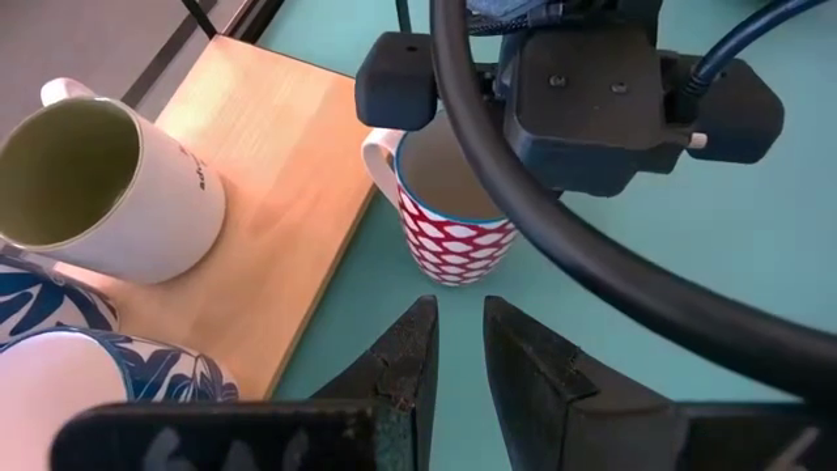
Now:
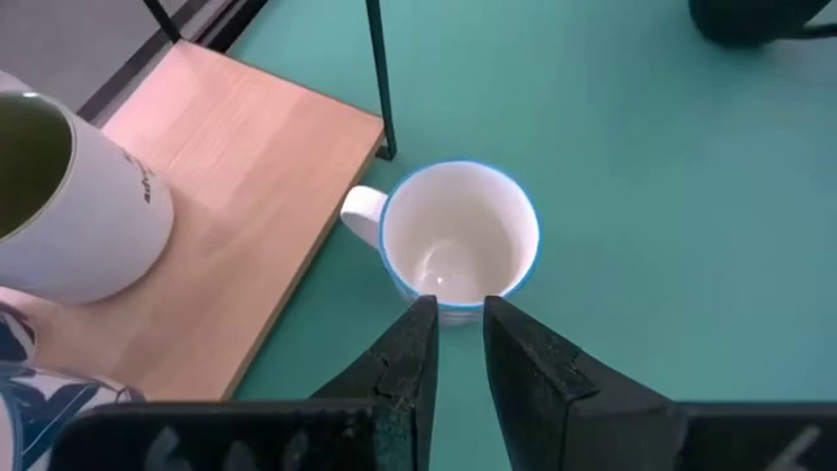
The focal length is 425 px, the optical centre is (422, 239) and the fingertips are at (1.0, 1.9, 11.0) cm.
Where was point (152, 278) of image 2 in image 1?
[211, 258]
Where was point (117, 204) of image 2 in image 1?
[178, 194]
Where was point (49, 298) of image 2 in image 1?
[125, 280]
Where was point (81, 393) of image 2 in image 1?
[169, 357]
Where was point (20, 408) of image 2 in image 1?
[127, 368]
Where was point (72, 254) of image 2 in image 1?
[145, 240]
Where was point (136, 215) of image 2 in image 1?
[194, 202]
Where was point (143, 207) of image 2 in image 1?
[199, 194]
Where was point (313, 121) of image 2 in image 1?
[346, 103]
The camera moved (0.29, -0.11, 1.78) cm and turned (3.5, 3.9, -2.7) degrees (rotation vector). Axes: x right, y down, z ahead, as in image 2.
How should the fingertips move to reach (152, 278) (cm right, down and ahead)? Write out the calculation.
Same point in image 1: (211, 258)
Lens distortion: small, but the shift is too small to rely on once the turn is undone
Estimated depth ~ 27.7 cm
Right of the camera ~ -17.8 cm
Down from the camera ~ 2.5 cm
Offset = (right, down, depth) - fingertips = (-17.8, 2.5, 27.7) - (1.0, 1.9, 11.0) = (-18.8, 0.6, 16.7) cm
Is that point where the fingertips would close? no
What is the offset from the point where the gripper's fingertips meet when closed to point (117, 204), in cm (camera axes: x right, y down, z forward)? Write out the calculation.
Same point in image 1: (178, 194)
Lens distortion: small, but the shift is too small to rely on once the turn is undone
Estimated depth ~ 23.3 cm
Right of the camera ~ -17.0 cm
Down from the camera ~ -1.9 cm
Offset = (right, down, depth) - fingertips = (-17.0, -1.9, 23.3) - (1.0, 1.9, 11.0) = (-18.0, -3.8, 12.3) cm
Is that point where the fingertips would close? no
